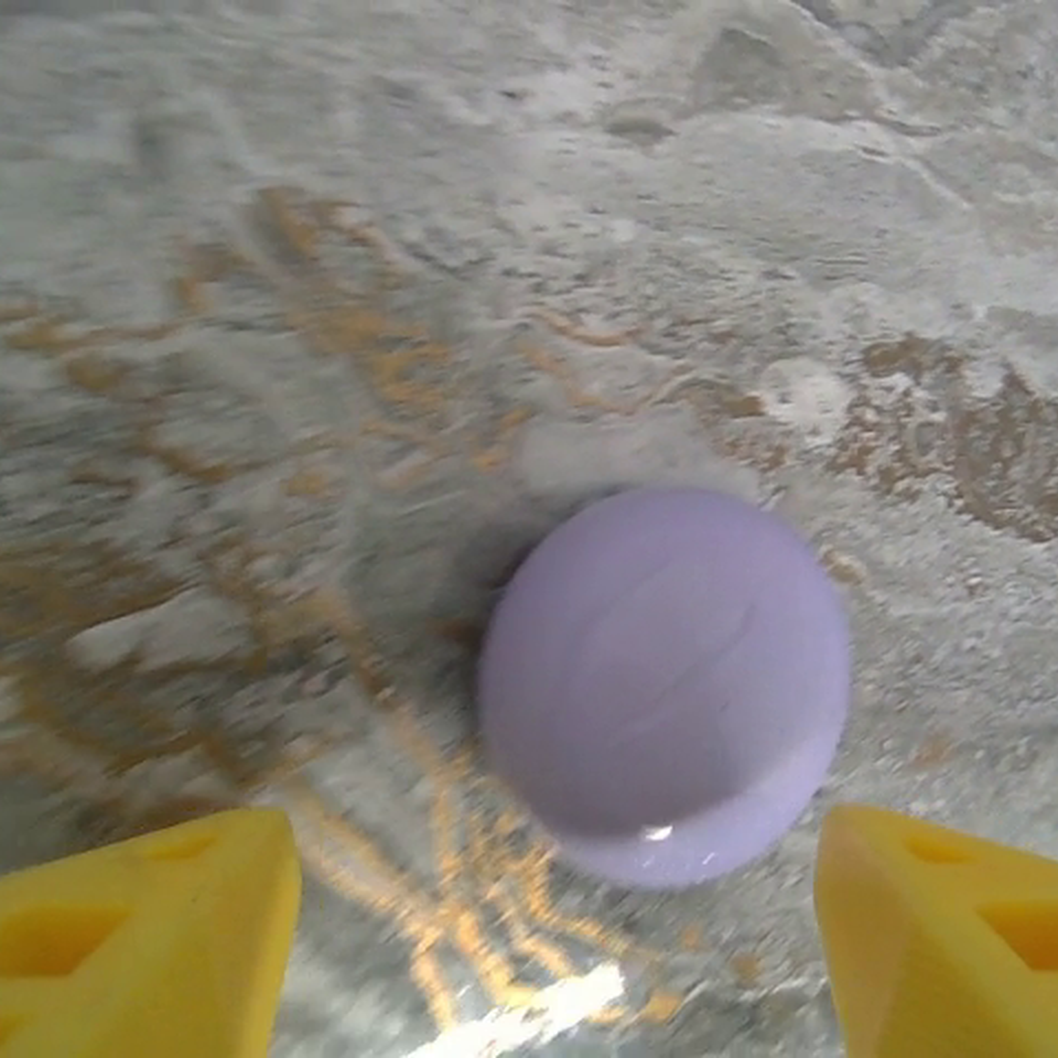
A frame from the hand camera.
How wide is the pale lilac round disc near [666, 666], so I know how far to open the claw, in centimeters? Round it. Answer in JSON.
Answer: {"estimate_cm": 5}
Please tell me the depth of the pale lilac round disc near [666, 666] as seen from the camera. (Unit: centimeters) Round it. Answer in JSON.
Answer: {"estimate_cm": 10}
